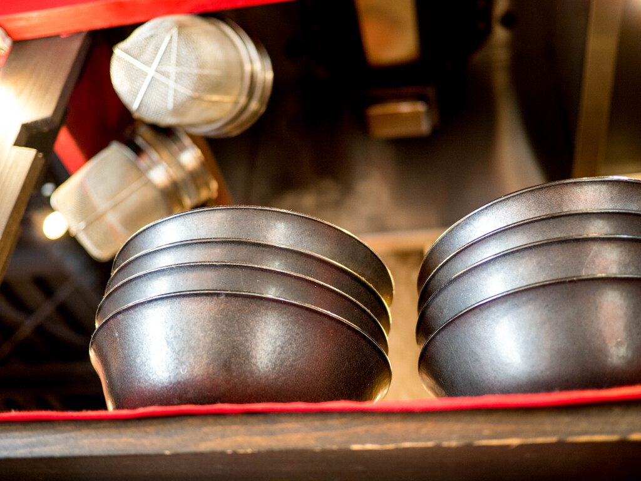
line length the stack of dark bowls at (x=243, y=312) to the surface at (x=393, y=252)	435 mm.
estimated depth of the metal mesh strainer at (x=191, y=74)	769 mm.
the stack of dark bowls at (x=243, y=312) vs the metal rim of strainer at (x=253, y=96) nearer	The stack of dark bowls.
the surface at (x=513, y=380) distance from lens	551 mm.
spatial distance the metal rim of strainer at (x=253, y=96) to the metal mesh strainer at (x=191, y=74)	106 mm.
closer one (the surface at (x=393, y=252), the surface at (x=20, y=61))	The surface at (x=20, y=61).
